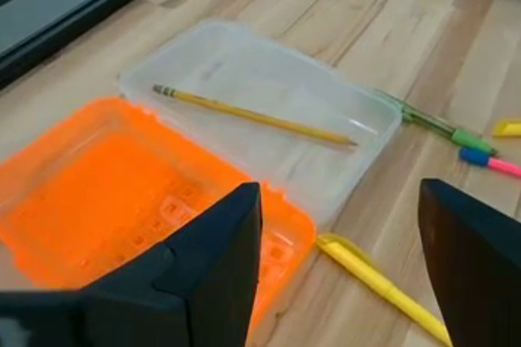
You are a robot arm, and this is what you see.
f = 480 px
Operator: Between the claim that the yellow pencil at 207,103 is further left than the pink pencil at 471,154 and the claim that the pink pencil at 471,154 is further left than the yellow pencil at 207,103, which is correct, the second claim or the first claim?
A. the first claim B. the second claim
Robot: A. the first claim
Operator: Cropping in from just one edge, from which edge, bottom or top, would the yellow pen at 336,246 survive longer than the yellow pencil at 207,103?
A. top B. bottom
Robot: A. top
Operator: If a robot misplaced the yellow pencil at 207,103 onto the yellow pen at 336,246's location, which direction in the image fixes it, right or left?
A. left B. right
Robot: A. left
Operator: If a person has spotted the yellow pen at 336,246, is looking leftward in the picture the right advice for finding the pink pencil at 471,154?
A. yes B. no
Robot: B. no
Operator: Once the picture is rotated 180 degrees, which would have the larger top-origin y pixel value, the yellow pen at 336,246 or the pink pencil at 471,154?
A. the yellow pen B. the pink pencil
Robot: B. the pink pencil
